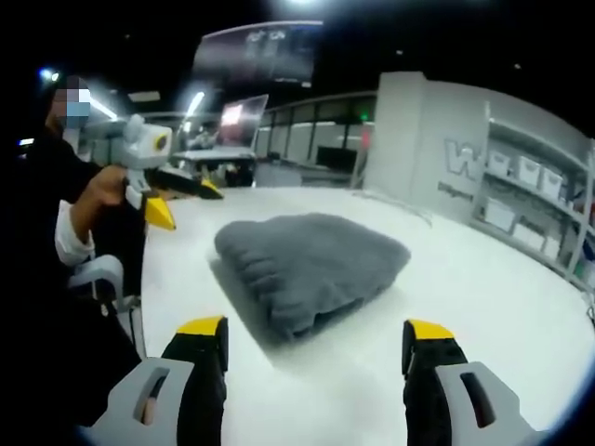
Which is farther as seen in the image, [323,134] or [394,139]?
[323,134]

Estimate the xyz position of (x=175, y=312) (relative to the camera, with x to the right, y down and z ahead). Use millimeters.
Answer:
(-130, 79, 147)

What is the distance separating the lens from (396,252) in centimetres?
21.8

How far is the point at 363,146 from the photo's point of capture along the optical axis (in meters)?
2.66

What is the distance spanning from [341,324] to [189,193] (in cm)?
30.3

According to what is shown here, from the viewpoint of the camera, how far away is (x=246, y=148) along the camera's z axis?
68.3 cm

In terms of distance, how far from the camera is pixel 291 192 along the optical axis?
753 millimetres

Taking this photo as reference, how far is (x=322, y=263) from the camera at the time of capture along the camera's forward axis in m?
0.17

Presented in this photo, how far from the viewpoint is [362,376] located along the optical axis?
0.400ft

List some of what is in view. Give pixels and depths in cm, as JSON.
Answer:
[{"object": "towel", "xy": [311, 265], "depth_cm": 16.8}]

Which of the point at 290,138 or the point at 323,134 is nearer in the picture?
the point at 323,134

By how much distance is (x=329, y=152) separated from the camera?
3578 mm

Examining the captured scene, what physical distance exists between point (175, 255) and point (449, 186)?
2862mm

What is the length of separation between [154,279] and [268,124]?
5.94 m

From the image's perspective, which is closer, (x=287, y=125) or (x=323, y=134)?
(x=323, y=134)

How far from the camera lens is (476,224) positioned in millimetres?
1547

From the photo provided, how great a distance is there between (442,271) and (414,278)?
89 millimetres

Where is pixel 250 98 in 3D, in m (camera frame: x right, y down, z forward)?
(-0.253, -0.568, 0.676)
